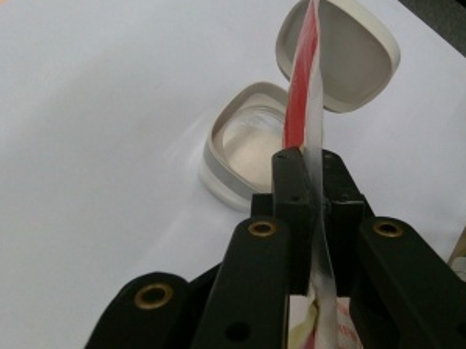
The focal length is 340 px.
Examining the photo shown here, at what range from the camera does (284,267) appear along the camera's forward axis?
0.064m

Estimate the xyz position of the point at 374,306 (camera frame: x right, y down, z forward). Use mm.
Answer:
(31, 28, 70)

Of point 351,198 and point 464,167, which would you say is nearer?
point 351,198

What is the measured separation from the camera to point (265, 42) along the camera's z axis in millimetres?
364

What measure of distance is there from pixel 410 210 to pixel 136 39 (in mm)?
335

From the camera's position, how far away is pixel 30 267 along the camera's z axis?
0.947 ft

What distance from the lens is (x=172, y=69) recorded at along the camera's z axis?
1.125 feet

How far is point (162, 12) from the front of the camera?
0.355 meters

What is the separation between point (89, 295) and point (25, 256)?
0.059 m

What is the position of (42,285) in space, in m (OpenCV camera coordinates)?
(-0.150, 0.089, 0.287)

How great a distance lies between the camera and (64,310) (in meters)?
0.285

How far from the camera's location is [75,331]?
28.3 centimetres

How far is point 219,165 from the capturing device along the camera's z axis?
23.1 centimetres

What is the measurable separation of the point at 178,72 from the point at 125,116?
68 millimetres

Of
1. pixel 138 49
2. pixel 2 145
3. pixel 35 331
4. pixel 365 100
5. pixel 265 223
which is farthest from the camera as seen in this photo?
pixel 138 49

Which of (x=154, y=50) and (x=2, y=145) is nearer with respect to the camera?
(x=2, y=145)

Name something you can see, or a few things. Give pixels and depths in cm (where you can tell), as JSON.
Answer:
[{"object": "bag", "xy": [305, 94]}, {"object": "small pale hinged box", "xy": [241, 150], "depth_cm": 33.4}]

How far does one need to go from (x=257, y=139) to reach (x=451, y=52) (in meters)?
0.283
